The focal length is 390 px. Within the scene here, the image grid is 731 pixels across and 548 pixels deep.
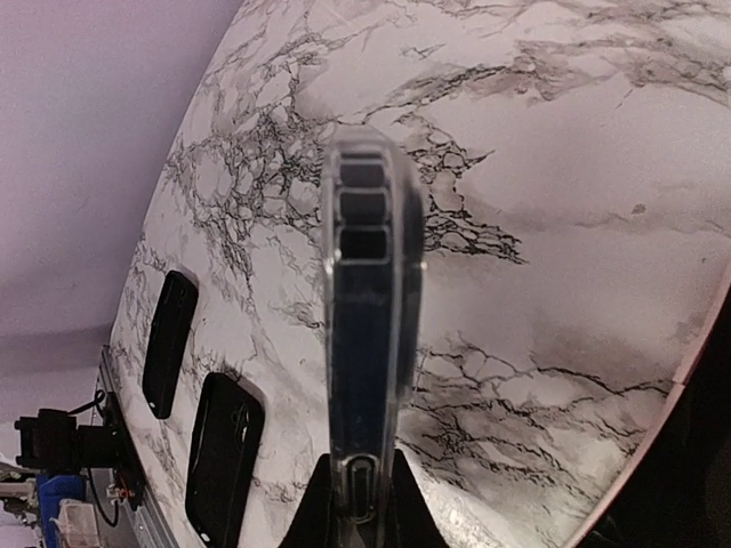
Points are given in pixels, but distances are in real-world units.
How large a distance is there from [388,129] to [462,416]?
0.550 ft

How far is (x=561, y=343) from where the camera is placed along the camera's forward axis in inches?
5.55

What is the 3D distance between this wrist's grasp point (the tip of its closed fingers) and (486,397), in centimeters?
8.4

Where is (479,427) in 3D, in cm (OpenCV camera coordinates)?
(5.3, 6.8, 15.6)

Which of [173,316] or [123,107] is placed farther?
[123,107]

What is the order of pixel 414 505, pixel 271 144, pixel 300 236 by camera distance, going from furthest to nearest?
pixel 271 144 > pixel 300 236 > pixel 414 505

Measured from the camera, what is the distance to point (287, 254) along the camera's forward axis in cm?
27.2

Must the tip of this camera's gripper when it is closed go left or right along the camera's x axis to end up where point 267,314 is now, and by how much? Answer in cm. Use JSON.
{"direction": "left", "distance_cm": 6.3}

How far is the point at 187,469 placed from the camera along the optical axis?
0.290 metres

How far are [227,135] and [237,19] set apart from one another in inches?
10.34

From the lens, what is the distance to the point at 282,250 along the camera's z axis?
0.906 ft

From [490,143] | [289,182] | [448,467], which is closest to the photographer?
[448,467]

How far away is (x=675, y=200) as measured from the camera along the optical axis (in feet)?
0.385

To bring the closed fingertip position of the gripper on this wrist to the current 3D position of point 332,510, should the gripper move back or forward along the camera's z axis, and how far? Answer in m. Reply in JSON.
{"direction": "back", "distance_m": 0.024}

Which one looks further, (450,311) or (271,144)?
(271,144)

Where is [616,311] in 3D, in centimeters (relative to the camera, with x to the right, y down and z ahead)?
(10.0, 1.5, 12.8)

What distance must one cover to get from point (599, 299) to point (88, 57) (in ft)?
2.206

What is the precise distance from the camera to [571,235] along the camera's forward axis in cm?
14.6

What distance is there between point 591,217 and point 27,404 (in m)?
0.852

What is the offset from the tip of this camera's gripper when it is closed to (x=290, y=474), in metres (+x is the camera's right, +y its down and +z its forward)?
(-0.043, 0.077, 0.132)

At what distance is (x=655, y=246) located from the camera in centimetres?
12.2

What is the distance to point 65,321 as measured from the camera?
0.548m

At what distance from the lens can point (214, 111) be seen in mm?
441

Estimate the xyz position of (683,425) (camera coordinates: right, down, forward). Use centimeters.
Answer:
(10.9, 5.1, 9.2)

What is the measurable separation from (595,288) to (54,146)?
666 millimetres

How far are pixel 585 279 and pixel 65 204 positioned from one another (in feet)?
2.170

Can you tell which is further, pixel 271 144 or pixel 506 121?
pixel 271 144
